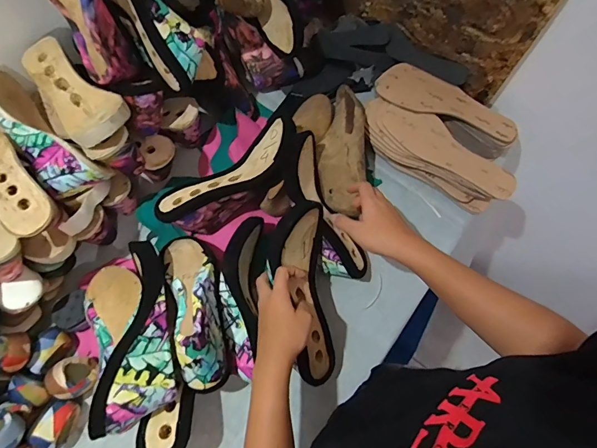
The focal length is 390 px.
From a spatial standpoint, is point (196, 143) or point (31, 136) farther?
point (196, 143)

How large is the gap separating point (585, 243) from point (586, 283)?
0.126 meters

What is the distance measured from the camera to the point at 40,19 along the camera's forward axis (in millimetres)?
589

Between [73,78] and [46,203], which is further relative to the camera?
[73,78]

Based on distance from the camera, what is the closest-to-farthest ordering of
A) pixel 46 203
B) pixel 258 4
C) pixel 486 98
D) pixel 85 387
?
pixel 46 203 → pixel 85 387 → pixel 258 4 → pixel 486 98

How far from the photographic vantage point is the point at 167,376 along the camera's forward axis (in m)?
0.466

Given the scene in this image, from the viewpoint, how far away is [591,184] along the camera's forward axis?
27.93 inches

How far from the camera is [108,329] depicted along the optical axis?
0.530 metres

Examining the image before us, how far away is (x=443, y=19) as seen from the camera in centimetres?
62.0

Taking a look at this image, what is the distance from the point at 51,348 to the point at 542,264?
3.349 ft

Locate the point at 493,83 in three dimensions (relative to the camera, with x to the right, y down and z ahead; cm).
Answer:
(32.9, -23.7, 65.5)

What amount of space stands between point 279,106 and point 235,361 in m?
0.455

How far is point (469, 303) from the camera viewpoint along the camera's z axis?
0.427 m

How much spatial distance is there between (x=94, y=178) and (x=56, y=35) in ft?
0.742

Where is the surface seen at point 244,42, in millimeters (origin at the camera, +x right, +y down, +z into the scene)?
(-97, -328, 701)

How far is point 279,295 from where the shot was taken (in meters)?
0.471

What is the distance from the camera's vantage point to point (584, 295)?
90.9 cm

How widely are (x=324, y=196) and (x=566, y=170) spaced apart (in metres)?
0.474

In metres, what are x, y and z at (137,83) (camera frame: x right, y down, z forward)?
(-0.230, -0.200, 0.554)

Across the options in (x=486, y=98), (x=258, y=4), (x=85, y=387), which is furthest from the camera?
(x=486, y=98)

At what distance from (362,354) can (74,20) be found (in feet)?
1.933

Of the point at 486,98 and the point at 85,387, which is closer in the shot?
the point at 85,387

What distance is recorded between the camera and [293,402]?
56.2 cm
